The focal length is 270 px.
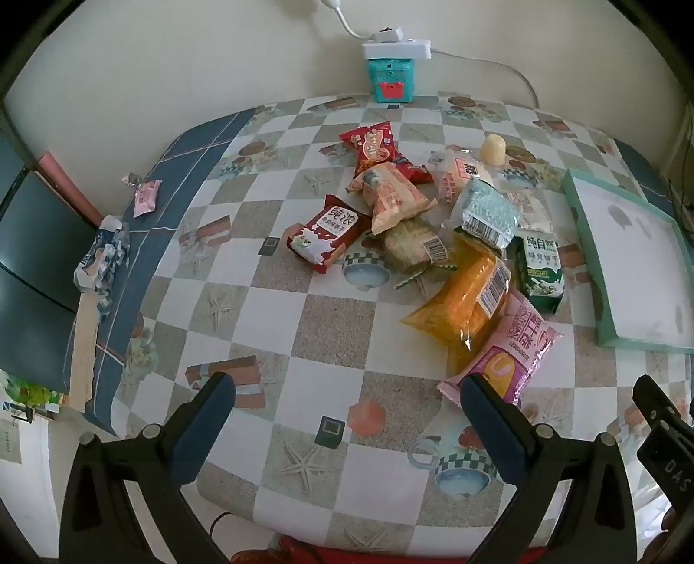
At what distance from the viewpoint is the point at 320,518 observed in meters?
0.159

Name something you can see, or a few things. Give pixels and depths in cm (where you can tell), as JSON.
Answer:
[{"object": "big table", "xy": [330, 330], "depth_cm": 23.0}, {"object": "small pale yellow jelly cup", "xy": [492, 150], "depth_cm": 25.9}, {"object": "barcode sticker", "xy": [494, 288], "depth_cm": 18.0}, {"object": "pink crinkly packet", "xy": [508, 352], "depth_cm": 15.9}, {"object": "white power strip", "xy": [397, 48]}]

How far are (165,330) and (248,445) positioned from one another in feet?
0.569

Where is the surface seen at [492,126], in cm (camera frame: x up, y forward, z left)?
(27.8, 31.7, -23.6)

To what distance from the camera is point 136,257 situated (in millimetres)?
335

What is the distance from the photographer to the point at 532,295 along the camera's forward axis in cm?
18.6

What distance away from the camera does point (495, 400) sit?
78 mm

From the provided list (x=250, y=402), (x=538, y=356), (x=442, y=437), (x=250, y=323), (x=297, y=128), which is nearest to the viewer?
(x=538, y=356)

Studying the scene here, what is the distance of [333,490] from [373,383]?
95mm

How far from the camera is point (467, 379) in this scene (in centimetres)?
9.4

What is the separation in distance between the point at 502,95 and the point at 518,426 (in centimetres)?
57.8

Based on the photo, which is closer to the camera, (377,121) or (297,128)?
(377,121)

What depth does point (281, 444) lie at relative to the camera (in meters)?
0.193

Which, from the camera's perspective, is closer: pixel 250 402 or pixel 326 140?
pixel 250 402

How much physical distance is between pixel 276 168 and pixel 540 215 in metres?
0.347

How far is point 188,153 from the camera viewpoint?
1.489 feet

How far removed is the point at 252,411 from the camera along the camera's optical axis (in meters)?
0.210

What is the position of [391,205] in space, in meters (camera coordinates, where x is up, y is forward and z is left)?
(0.083, 0.226, -0.041)
